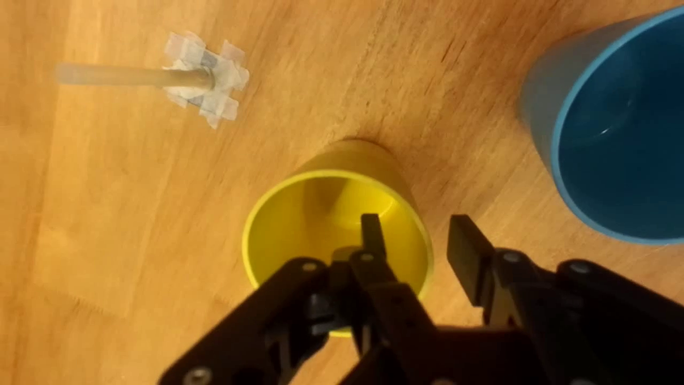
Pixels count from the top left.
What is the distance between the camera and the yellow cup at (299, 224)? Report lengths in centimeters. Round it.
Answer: Approximately 22 centimeters.
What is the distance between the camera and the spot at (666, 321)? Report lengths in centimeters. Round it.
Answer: Approximately 10 centimeters.
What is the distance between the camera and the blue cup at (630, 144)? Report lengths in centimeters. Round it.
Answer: Approximately 19 centimeters.
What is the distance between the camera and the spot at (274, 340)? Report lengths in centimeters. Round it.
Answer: Approximately 9 centimeters.
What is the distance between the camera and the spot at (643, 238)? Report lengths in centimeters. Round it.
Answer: Approximately 14 centimeters.
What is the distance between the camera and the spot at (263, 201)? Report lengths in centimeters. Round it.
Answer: Approximately 15 centimeters.
